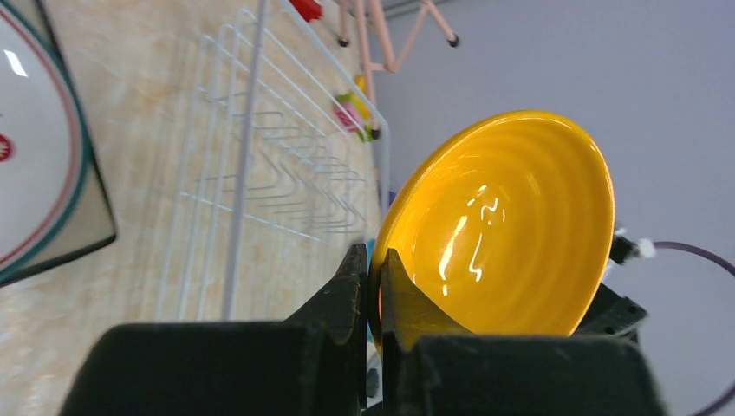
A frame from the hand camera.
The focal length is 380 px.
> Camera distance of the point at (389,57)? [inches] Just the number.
25.0
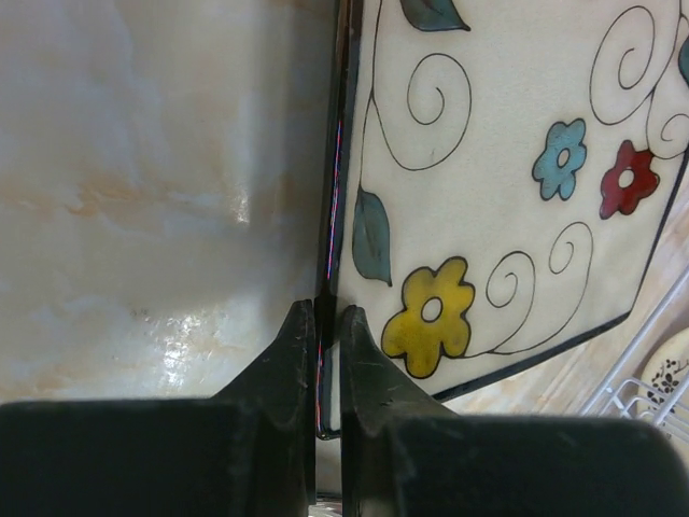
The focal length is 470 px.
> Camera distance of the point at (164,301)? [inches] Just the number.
5.5
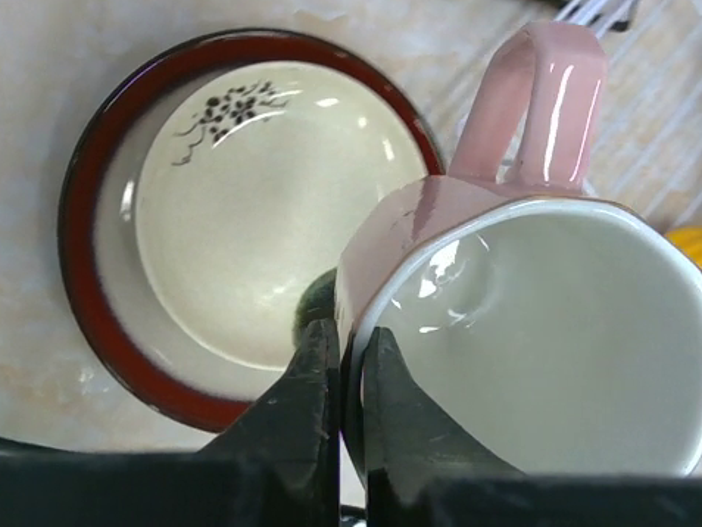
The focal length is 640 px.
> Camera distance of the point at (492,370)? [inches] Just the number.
7.1
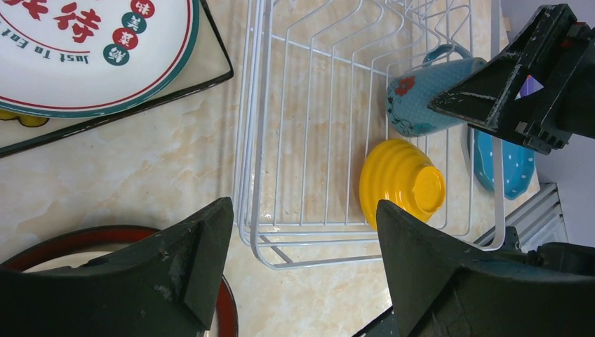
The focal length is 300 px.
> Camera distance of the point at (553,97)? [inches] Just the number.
9.5
